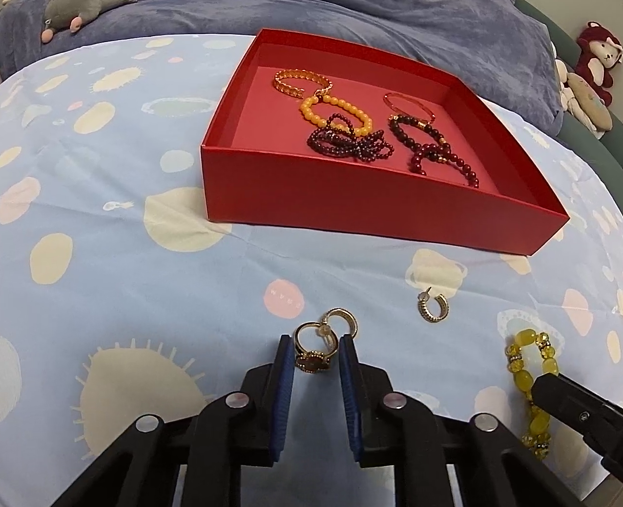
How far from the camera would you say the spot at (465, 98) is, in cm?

27.9cm

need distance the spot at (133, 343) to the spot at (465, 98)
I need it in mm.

376mm

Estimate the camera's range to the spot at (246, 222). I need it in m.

0.157m

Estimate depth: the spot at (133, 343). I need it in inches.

4.4in

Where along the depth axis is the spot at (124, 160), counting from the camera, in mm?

172mm

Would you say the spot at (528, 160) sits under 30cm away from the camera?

yes

